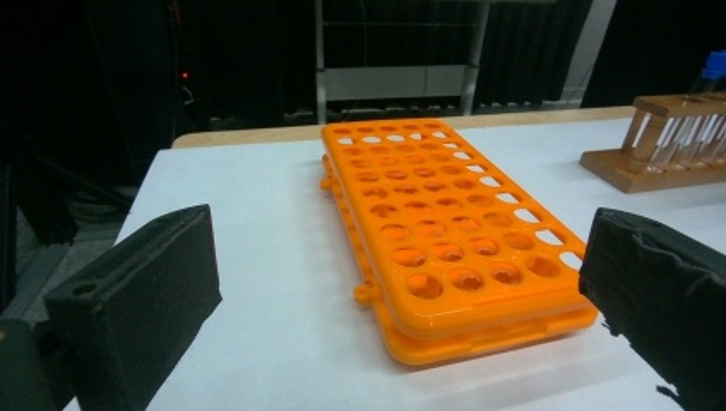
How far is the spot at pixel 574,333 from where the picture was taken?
22.1 centimeters.
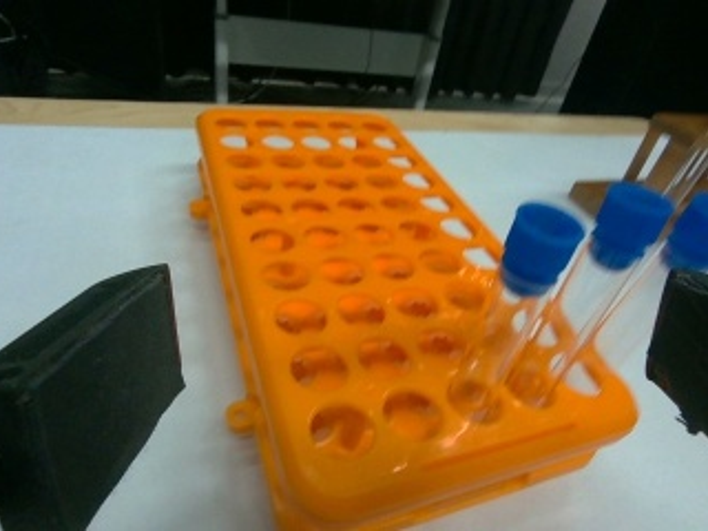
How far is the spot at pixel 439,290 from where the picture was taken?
19.1 centimeters.
